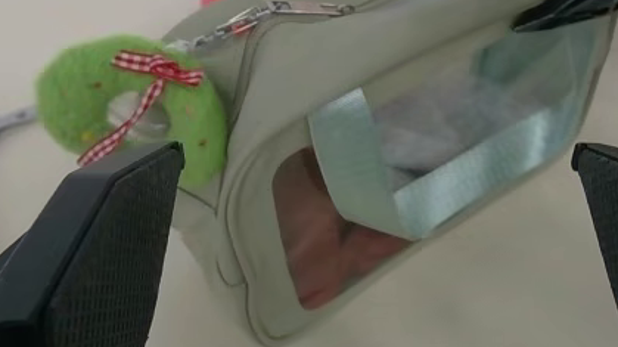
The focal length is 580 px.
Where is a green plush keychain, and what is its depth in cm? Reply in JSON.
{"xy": [77, 89], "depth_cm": 20.4}
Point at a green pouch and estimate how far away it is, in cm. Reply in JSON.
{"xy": [384, 86], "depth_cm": 22.2}
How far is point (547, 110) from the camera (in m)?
0.320
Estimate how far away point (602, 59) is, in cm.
32.7
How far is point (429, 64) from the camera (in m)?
0.234
